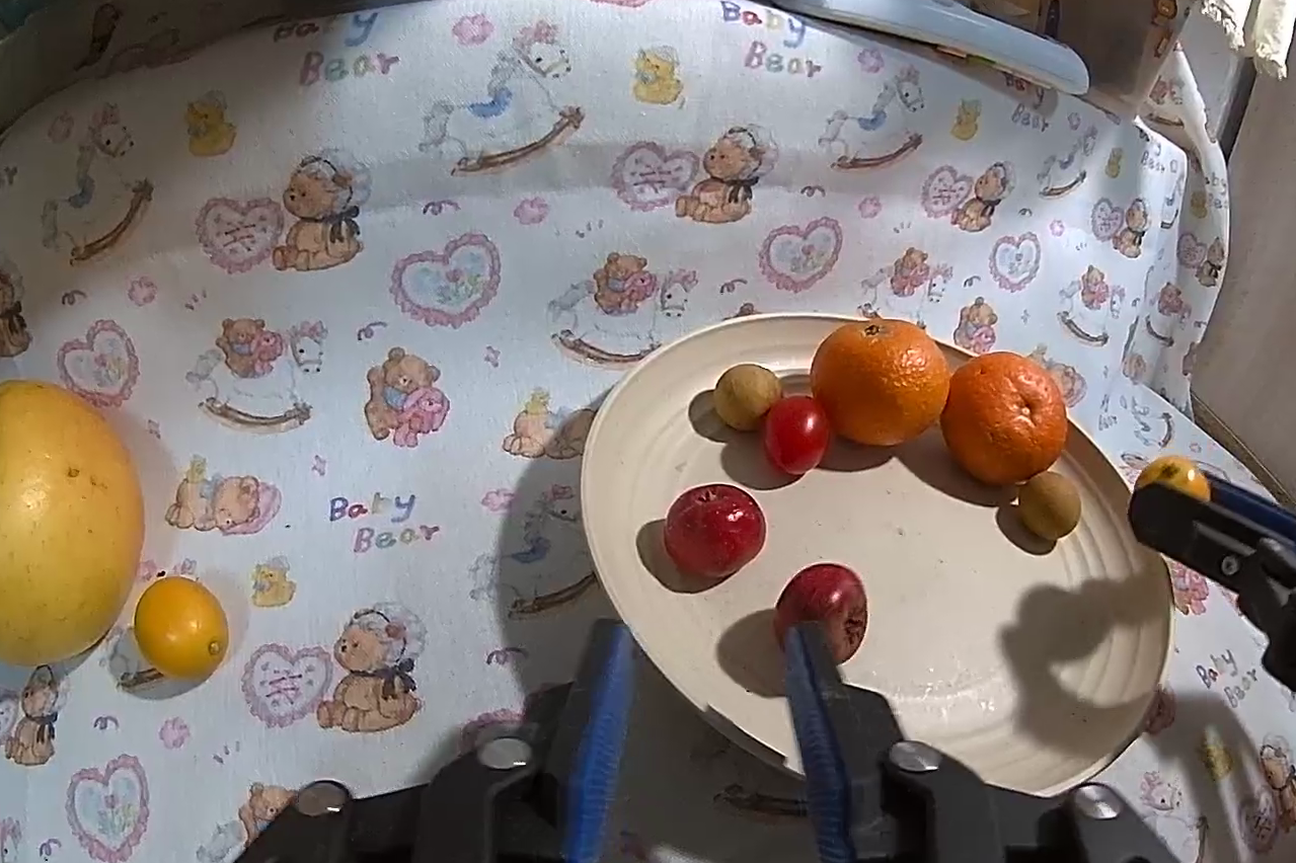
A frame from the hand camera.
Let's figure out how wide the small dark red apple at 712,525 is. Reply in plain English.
The small dark red apple at 712,525: about 2.7 cm.
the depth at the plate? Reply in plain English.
Approximately 16.6 cm.
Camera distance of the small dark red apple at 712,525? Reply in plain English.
16.3 cm, roughly.
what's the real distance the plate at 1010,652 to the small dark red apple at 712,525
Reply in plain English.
Somewhere around 9.9 cm.
